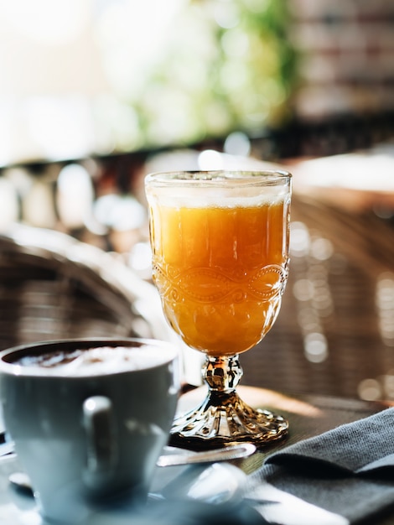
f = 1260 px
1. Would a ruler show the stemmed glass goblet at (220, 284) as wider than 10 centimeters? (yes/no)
no
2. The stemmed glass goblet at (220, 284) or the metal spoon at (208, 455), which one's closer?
the metal spoon
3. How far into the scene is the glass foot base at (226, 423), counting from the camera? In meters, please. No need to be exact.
0.75 meters
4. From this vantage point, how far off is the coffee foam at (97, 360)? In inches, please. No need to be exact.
25 inches
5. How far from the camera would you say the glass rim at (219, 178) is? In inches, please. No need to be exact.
32 inches
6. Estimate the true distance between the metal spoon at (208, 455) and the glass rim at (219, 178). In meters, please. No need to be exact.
0.21 meters
